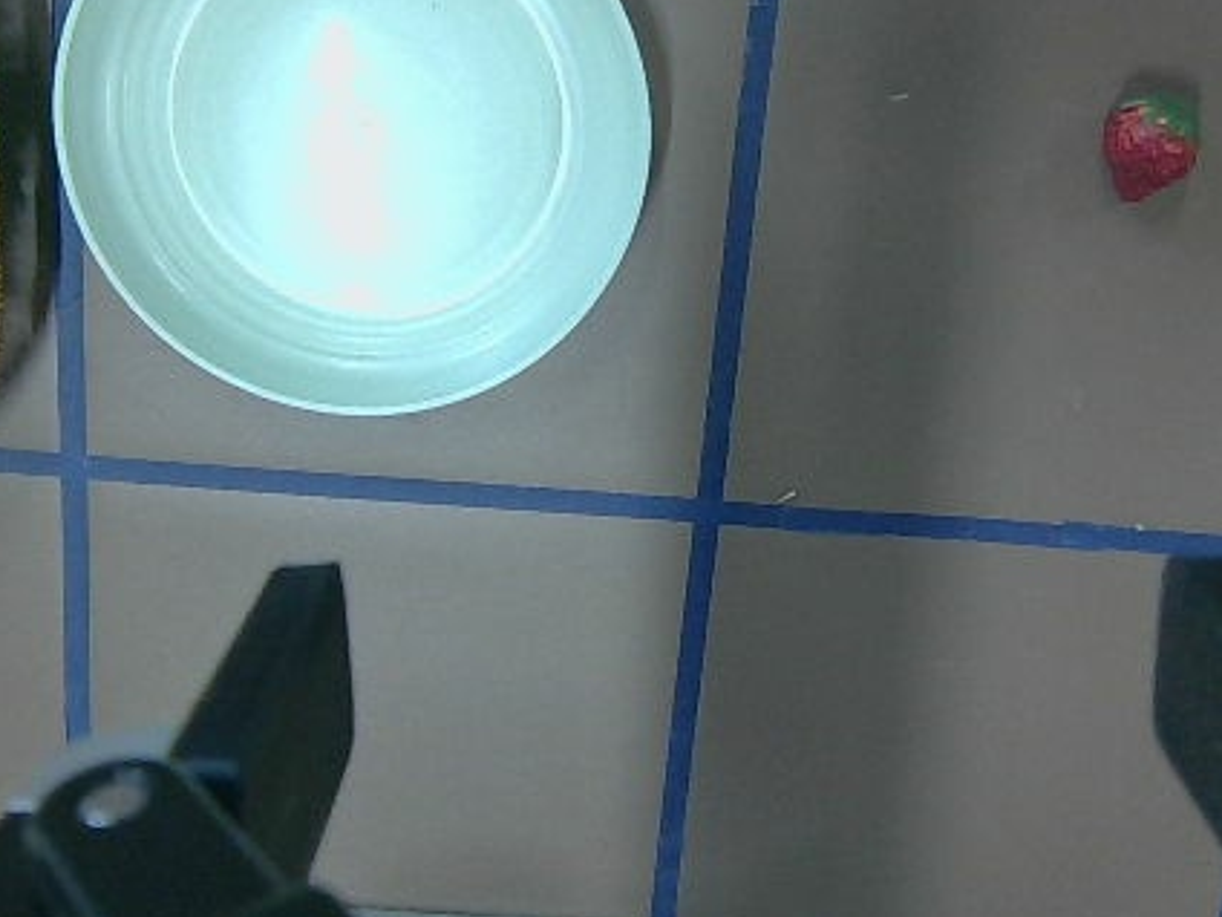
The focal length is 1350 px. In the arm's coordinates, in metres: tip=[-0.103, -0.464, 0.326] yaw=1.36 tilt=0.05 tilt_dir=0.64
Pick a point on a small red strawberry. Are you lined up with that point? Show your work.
Small red strawberry: pixel (1154, 136)
Going straight down, the gripper lands at: (671, 151)
Error right in the picture: about 0.161 m
Error up in the picture: about 0.006 m
Picture right, in the arm's axes = (cos(yaw), sin(yaw)) = (cos(1.36), sin(1.36)) = (0.209, 0.978)
Picture up, in the arm's axes = (-sin(yaw), cos(yaw)) = (-0.978, 0.209)
Move = error right * picture right + error up * picture up = 0.161 * (0.209, 0.978) + 0.006 * (-0.978, 0.209) = (0.028, 0.159) m
New position = tip + move = (-0.103, -0.464) + (0.028, 0.159) = (-0.075, -0.305) m
Distance to move = sqrt(0.028^2 + 0.159^2) = 0.161 m
Lined up (within 0.02 m)? 0.161 >= 0.02, so no
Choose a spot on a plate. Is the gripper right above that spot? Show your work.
Plate: pixel (353, 93)
Going straight down, the gripper lands at: (671, 151)
Error right in the picture: about -0.109 m
Error up in the picture: about 0.024 m
Picture right, in the arm's axes = (cos(yaw), sin(yaw)) = (cos(1.36), sin(1.36)) = (0.209, 0.978)
Picture up, in the arm's axes = (-sin(yaw), cos(yaw)) = (-0.978, 0.209)
Move = error right * picture right + error up * picture up = -0.109 * (0.209, 0.978) + 0.024 * (-0.978, 0.209) = (-0.046, -0.102) m
New position = tip + move = (-0.103, -0.464) + (-0.046, -0.102) = (-0.149, -0.566) m
Distance to move = sqrt((-0.046)^2 + (-0.102)^2) = 0.112 m
Lined up (within 0.02 m)? 0.112 >= 0.02, so no
